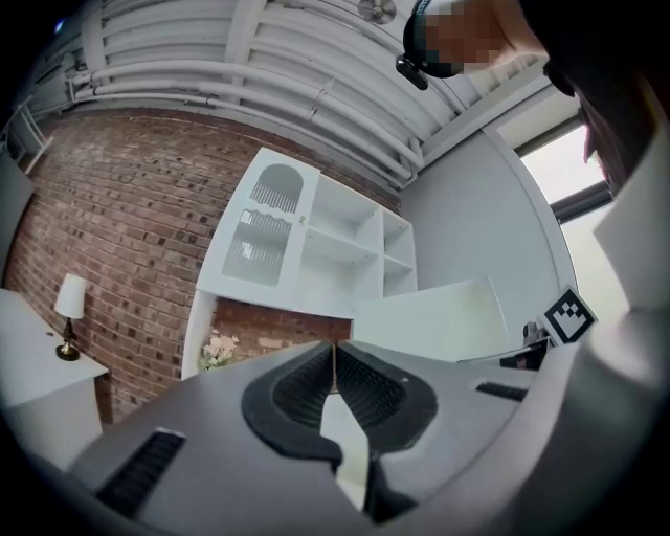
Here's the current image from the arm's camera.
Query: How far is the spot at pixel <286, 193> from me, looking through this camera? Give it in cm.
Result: 59.2
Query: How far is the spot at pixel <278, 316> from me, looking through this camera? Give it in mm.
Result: 762
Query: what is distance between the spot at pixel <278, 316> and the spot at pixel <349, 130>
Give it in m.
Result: 1.421
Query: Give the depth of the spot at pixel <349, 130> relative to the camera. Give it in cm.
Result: 102.4
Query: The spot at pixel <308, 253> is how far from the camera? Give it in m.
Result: 0.853
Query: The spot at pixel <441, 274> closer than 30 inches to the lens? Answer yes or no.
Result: no
